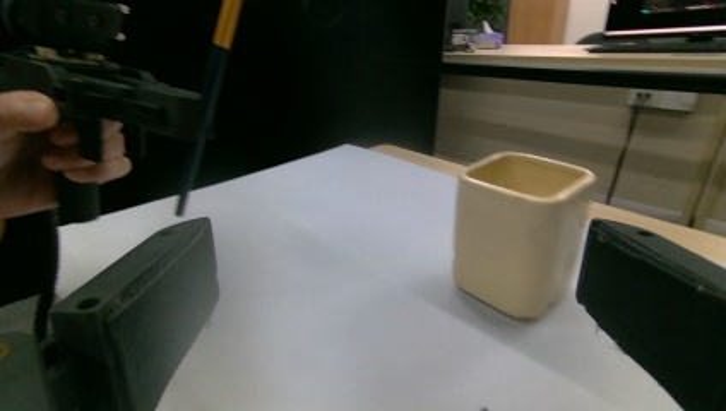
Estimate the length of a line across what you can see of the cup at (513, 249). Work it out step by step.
Actual size ≈ 13.3 cm
Edge pixels: (503, 310), (531, 155)
Size in pixels = √((531 - 503)² + (310 - 155)²) = 158 px
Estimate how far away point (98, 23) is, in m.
0.237
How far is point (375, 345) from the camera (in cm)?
28.4
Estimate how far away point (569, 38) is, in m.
2.543
